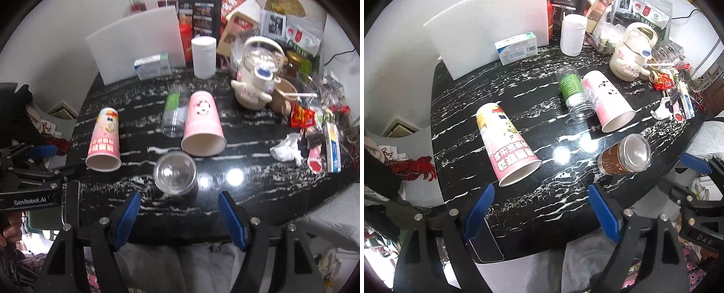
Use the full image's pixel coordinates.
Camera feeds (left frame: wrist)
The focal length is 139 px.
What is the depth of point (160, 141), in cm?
33.8
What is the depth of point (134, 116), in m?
0.38
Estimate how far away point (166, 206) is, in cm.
28.2
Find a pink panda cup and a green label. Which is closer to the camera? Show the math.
Pink panda cup: pixel (204, 125), depth ≈ 24.1 cm
Green label: pixel (173, 101), depth ≈ 30.3 cm
Depths: 24.1 < 30.3
Closer: pink panda cup
